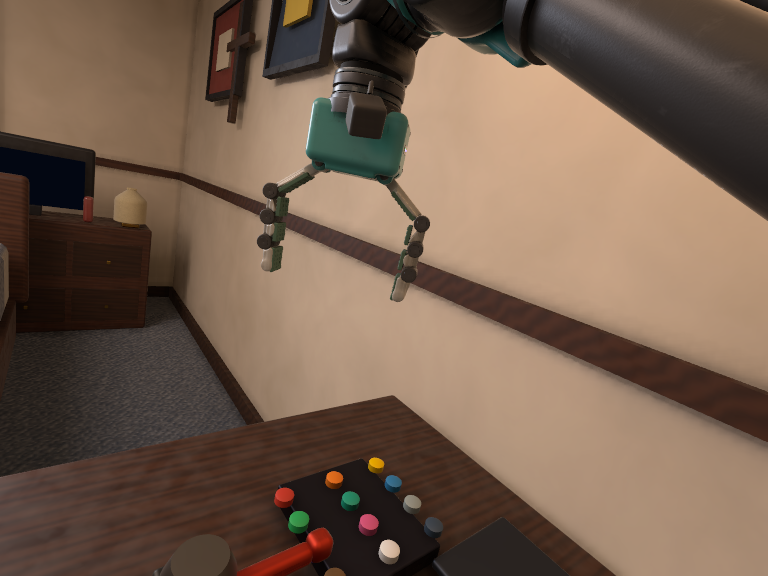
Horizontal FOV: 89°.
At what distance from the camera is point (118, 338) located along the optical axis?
2.520 m

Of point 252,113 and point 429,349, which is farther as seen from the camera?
point 252,113

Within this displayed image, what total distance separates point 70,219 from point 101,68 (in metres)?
1.172

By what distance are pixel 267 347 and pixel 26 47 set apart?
102.38 inches

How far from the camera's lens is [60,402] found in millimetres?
1816

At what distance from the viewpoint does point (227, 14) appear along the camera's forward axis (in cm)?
224.5

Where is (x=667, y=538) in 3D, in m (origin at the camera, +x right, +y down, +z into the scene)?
(0.457, 0.404, 0.624)

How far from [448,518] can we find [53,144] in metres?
2.890

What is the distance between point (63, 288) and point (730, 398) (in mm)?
3076

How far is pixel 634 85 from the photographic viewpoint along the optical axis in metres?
0.170

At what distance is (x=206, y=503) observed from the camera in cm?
59.8

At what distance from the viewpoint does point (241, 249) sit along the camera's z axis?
2.136 m

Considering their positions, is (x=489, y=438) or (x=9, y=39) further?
(x=9, y=39)

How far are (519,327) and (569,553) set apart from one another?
397mm

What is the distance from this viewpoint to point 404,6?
0.923 feet

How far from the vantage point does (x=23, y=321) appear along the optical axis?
2.315 metres

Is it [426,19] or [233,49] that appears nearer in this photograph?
[426,19]

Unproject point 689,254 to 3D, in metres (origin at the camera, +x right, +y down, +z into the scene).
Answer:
(0.481, -0.053, 0.610)

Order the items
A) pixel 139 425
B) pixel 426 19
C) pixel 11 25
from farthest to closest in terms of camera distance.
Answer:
pixel 11 25, pixel 139 425, pixel 426 19

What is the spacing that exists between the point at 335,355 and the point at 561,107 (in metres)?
1.009

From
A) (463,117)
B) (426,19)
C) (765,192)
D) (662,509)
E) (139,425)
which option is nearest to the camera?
(765,192)

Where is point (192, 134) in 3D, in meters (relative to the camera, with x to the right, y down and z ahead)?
(-1.488, -1.192, 3.009)

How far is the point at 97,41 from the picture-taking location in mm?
2676
